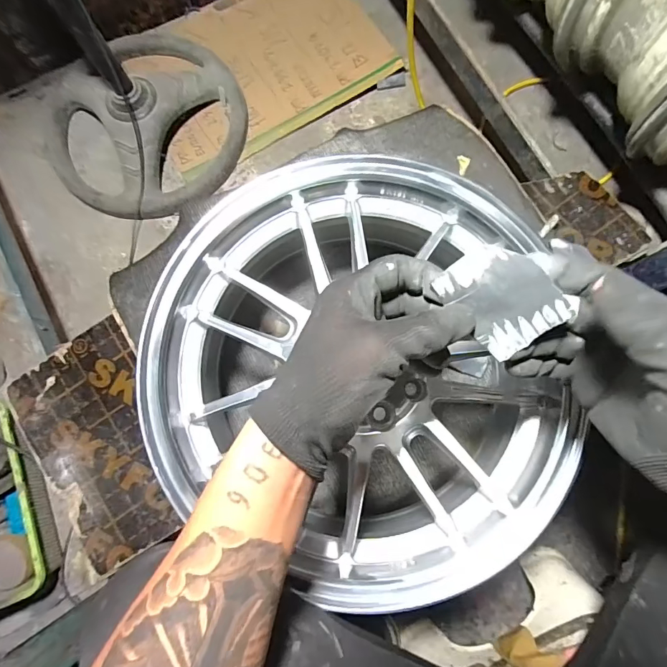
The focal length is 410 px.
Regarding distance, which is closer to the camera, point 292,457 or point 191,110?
point 292,457

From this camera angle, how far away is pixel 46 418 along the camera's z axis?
1.925 feet

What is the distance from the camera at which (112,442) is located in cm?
58.1

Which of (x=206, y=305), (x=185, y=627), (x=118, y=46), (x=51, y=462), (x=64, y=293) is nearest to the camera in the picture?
(x=185, y=627)

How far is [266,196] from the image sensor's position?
42.7 cm

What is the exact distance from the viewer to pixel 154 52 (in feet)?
3.184

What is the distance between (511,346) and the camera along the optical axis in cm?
25.4

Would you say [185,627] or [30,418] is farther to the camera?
[30,418]

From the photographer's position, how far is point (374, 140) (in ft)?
2.125

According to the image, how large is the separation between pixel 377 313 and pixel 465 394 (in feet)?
0.593

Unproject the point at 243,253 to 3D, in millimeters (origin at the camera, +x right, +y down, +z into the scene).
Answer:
(-94, -83, 429)

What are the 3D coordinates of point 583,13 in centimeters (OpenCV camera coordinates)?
(32.5, -41.5, 53.4)

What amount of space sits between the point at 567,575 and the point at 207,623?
0.603 meters

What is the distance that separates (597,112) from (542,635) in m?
0.787

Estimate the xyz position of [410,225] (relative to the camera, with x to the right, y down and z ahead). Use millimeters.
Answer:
(82, -114, 435)

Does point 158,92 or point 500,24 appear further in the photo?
point 500,24

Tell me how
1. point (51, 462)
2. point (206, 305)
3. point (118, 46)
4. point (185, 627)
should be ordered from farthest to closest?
point (118, 46) > point (51, 462) > point (206, 305) > point (185, 627)

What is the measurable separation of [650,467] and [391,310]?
0.566ft

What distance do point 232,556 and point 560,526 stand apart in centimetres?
69.3

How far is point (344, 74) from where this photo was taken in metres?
0.871

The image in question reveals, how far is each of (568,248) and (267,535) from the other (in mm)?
547

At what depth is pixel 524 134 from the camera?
2.220ft

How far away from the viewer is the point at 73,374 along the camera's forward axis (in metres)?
0.599
